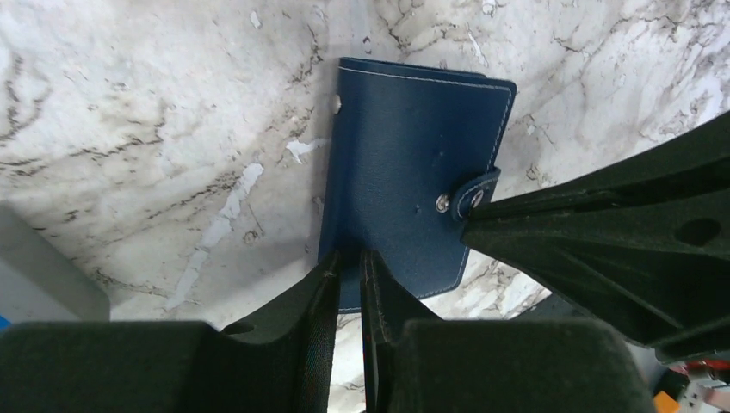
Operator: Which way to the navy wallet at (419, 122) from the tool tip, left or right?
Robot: Right, that's it.
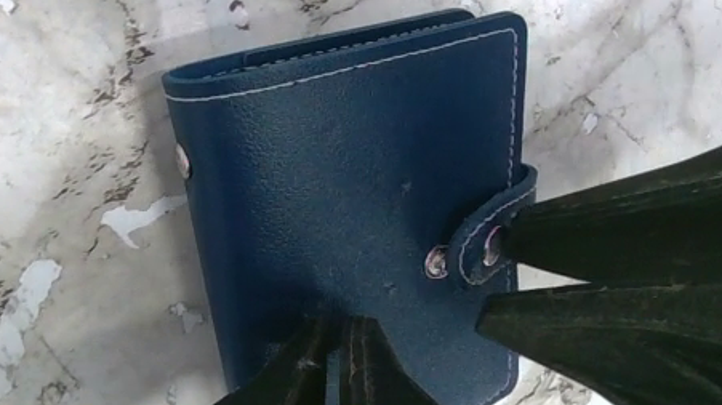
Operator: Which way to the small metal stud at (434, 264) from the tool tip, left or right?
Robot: Right, that's it.
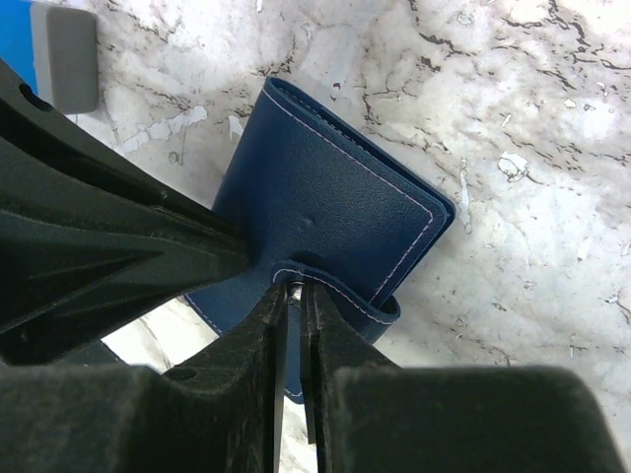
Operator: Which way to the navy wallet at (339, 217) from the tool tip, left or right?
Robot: Right, that's it.
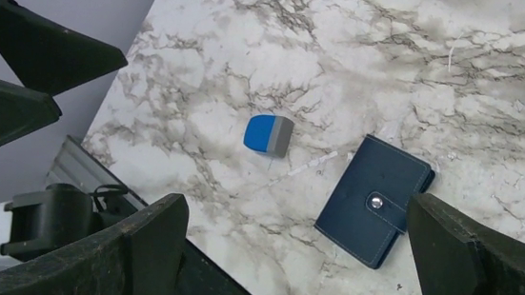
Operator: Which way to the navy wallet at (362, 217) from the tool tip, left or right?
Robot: Right, that's it.
